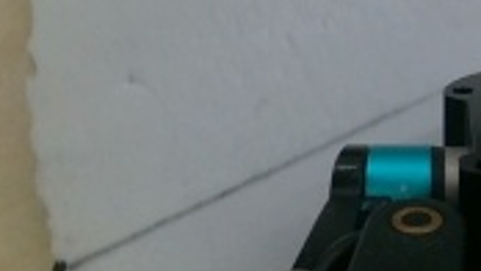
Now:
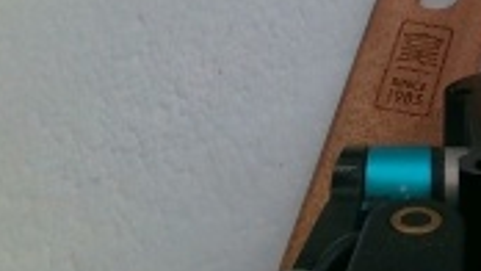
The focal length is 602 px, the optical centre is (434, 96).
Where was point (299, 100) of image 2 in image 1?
out of view
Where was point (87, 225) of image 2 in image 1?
[298, 17]
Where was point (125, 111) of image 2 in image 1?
out of view
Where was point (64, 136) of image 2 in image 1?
out of view
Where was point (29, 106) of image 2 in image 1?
out of view
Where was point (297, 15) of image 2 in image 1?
out of view
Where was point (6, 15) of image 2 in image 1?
out of view
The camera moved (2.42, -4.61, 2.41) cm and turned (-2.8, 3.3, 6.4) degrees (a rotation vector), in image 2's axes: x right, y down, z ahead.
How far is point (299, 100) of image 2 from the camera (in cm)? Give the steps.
Same point in image 1: out of view, so can't triangulate
Estimated depth ≈ 12.4 cm
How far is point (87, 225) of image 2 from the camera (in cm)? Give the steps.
Same point in image 1: (298, 17)
Lens distortion: small
With the camera's turn undone = (298, 17) rotated by (2.8, -3.3, -6.4) degrees = (250, 3)
Shift in y = 3 - 225 = -222 px
Pixels from centre = 3 - 96 = -93 px
Depth = (focal length × move down - pixels from centre × move ahead) / shift = (602 × (-4.61) - (-93) × 2.41) / (-222) = (-2775.22 - (-224.13)) / (-222) = -2551.09 / (-222) = 11.5 cm
